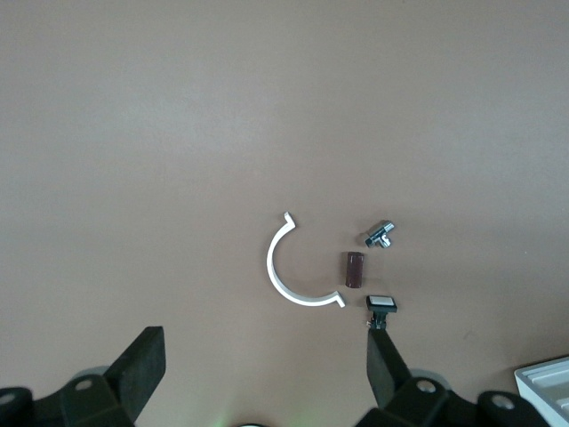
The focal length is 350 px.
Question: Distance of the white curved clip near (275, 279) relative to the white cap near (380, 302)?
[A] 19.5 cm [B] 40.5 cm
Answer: A

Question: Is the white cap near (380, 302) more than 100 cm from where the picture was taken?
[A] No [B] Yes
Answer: A

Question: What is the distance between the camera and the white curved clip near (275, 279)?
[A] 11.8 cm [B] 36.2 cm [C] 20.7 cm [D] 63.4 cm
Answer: D

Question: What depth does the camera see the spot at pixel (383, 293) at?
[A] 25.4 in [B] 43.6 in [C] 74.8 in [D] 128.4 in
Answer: A

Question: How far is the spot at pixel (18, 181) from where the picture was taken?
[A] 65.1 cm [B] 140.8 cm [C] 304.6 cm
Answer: A

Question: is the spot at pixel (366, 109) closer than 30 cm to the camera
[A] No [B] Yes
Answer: A

